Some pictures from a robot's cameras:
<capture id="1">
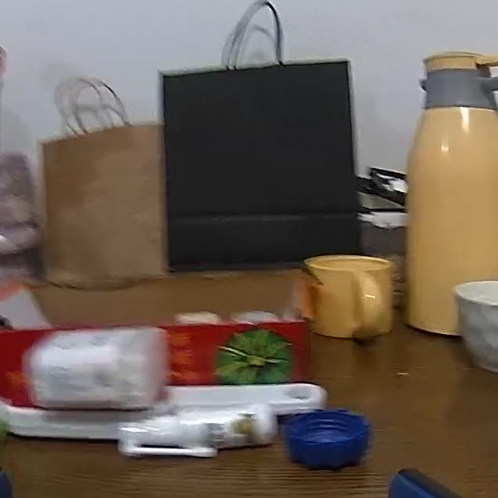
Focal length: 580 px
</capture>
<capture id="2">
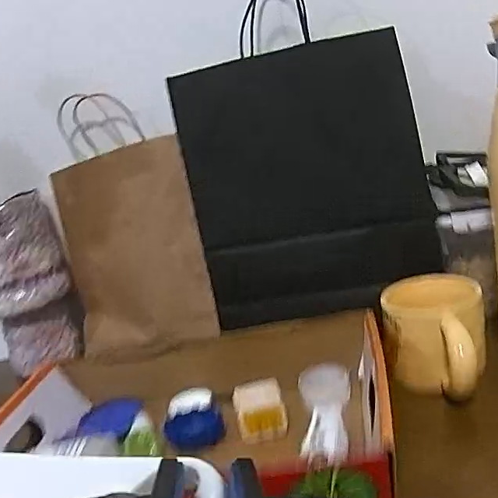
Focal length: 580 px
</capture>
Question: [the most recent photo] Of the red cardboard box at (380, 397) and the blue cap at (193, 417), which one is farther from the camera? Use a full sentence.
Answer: For the blue cap at (193, 417) versus the red cardboard box at (380, 397), the deeper object is the blue cap.

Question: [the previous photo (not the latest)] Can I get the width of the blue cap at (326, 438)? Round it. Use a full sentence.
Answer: The physical width of the blue cap at (326, 438) comes out to 5 cm.

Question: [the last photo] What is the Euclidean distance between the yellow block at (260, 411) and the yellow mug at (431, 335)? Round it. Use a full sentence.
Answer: A straight line from the yellow block at (260, 411) to the yellow mug at (431, 335) would be 16 cm long.

